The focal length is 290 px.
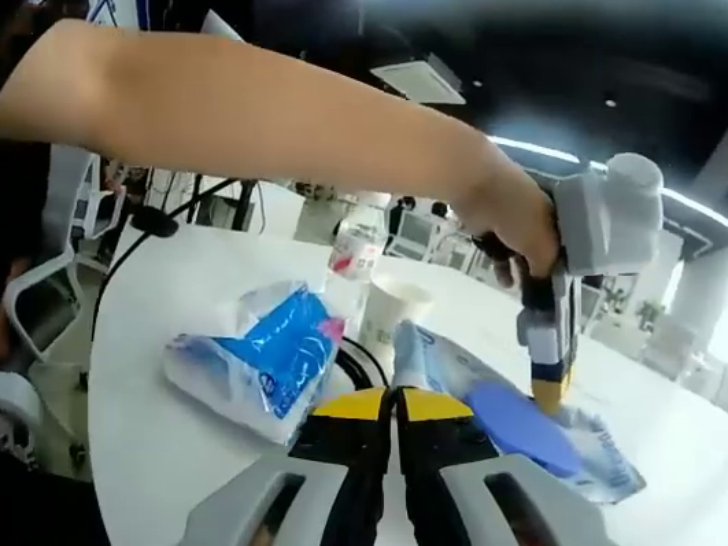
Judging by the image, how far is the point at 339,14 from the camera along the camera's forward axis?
471 millimetres

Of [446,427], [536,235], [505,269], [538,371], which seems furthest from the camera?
[505,269]

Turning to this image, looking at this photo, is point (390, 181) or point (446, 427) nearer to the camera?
point (446, 427)

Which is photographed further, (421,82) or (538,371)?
(421,82)

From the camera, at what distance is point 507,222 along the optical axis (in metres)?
0.157

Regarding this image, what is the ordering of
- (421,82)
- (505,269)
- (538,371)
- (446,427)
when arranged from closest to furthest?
(446,427), (538,371), (505,269), (421,82)

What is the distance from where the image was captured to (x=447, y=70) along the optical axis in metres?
2.650

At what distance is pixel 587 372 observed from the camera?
465 mm

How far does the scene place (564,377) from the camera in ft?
0.536

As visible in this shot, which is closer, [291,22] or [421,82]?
[291,22]

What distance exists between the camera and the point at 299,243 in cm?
72.5

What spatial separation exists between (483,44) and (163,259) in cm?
303.9

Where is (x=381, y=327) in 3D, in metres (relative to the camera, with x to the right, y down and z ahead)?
(0.018, 0.056, 0.298)

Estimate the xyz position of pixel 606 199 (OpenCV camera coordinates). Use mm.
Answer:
(134, -40, 116)

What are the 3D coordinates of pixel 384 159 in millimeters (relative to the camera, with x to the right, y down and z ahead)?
(11, -62, 150)

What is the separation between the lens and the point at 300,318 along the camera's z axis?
225 millimetres

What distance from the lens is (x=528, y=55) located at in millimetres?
1792

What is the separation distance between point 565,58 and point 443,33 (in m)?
1.213

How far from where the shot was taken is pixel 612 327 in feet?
6.512

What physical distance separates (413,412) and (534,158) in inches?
193.87

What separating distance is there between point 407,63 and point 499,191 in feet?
10.962

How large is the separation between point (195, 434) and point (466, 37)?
3.147m

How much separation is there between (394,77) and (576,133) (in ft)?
7.879
